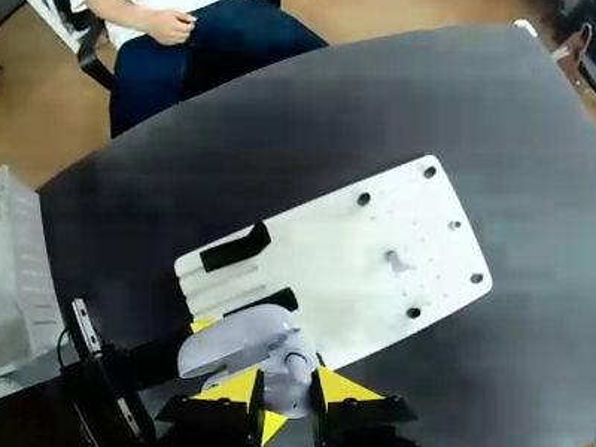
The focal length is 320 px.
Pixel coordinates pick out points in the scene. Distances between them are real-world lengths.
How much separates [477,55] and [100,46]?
73.68 inches

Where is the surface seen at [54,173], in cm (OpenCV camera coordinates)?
(-117.6, -28.1, 118.8)

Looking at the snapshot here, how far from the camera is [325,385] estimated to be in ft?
0.30

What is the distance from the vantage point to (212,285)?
0.964ft

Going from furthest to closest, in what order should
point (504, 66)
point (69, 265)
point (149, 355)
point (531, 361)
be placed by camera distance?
point (504, 66) → point (69, 265) → point (531, 361) → point (149, 355)

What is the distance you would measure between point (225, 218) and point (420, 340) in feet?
0.76

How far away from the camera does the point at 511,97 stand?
344 mm

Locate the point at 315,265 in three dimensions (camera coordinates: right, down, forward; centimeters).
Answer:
(1.6, 4.0, 29.6)

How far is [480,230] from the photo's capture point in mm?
305

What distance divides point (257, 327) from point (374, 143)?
27.4cm

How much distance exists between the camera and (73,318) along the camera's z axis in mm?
125

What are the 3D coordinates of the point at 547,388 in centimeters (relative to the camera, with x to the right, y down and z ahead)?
(31.5, 19.4, 26.0)

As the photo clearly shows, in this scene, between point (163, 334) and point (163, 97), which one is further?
point (163, 97)

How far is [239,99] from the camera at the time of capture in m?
0.35

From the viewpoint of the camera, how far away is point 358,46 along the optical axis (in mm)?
360

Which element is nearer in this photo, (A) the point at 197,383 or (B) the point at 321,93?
(A) the point at 197,383

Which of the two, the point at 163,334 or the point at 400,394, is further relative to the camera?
the point at 163,334

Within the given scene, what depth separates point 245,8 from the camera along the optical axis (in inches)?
26.06

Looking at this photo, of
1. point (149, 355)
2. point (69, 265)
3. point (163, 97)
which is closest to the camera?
point (149, 355)

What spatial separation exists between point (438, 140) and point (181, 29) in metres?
0.65

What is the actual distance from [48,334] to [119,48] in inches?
29.30

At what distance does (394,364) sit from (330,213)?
162 millimetres

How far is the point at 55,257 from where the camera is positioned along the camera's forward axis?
1.030 feet
